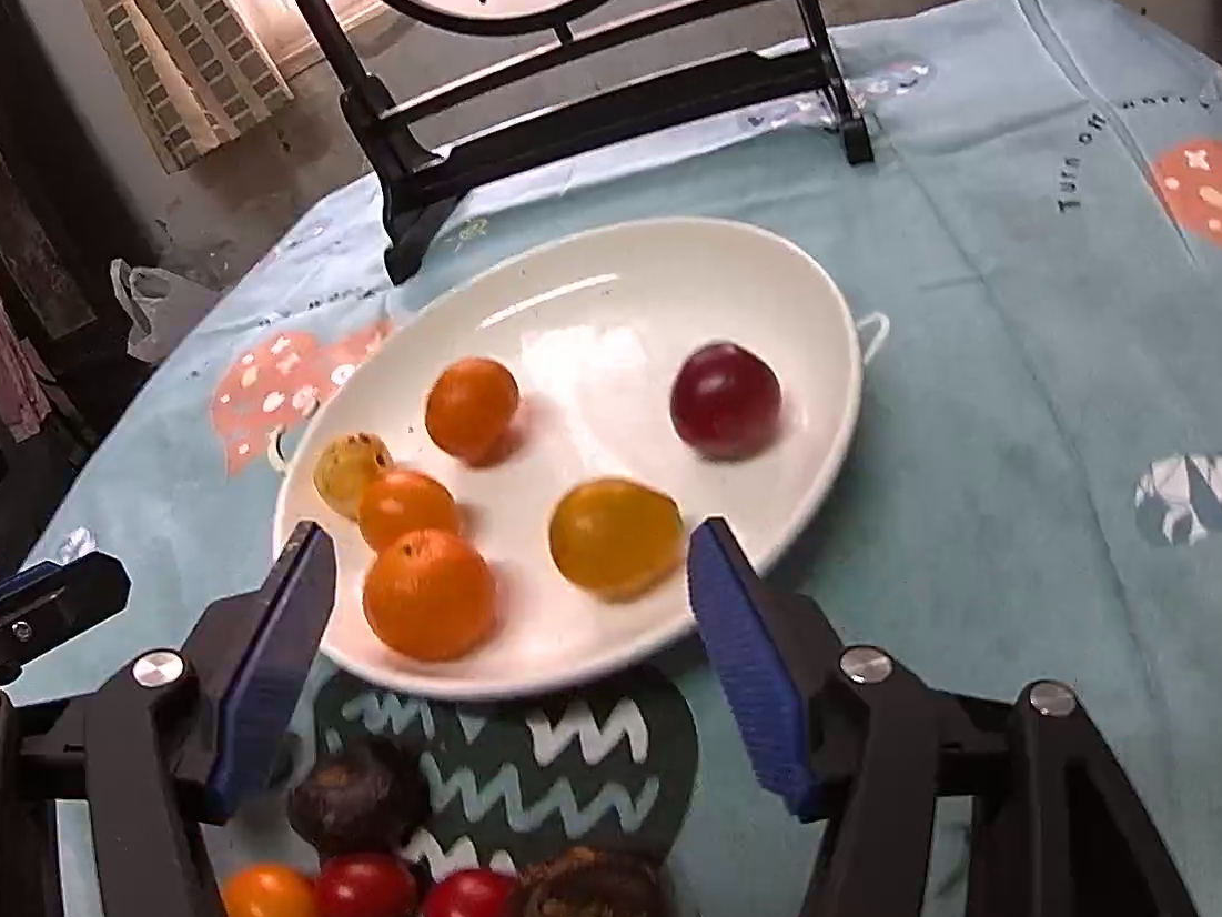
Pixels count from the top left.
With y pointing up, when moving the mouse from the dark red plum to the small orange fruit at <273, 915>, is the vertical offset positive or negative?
Negative.
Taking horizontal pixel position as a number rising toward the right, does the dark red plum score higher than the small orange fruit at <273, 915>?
Yes.
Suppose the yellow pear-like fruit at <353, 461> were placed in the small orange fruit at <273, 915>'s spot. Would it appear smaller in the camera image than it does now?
No.
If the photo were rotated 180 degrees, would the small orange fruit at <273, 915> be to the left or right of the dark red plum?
Right.
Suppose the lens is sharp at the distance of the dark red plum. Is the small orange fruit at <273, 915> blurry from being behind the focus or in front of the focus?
In front of the focus.
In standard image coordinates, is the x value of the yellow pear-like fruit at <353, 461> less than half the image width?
Yes.
